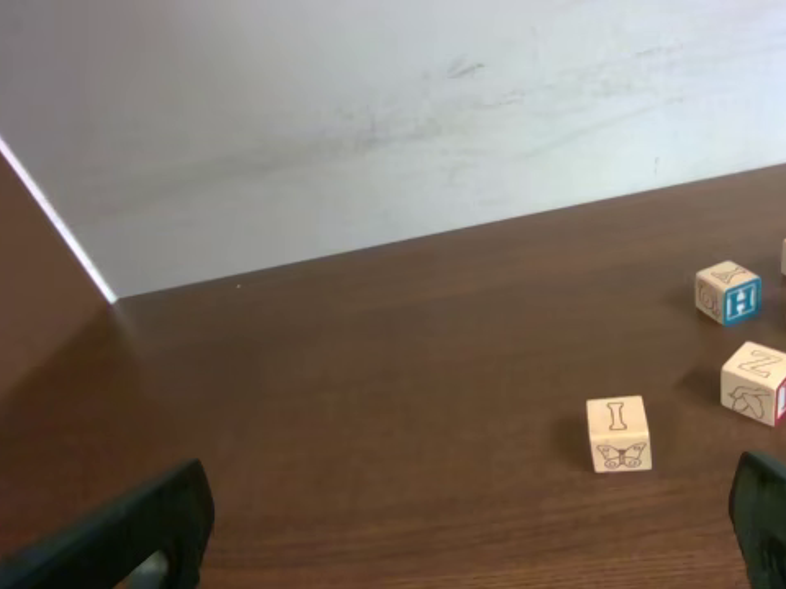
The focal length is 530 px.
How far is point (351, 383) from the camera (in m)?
0.417
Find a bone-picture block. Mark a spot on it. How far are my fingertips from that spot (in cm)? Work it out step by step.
Where the fingertips would meet: at (468, 483), depth ≈ 9.5 cm
Bone-picture block: at (621, 440), depth ≈ 27.3 cm
Forward = object depth - fingertip depth = 27.3 - 9.5 = 17.8 cm
Right of the fingertips ≈ 7.7 cm
Down from the fingertips ≈ 4.1 cm
Distance = sqrt(forward^2 + right^2 + down^2) = sqrt(17.8^2 + 7.7^2 + 4.1^2) = 19.8 cm
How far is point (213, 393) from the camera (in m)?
0.452
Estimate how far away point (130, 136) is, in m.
0.587
